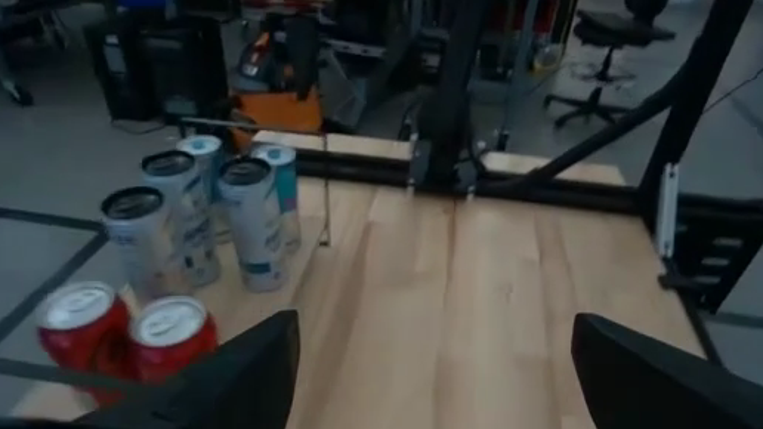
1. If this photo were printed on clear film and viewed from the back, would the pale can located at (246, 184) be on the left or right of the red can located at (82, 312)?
left
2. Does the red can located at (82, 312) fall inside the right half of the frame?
no
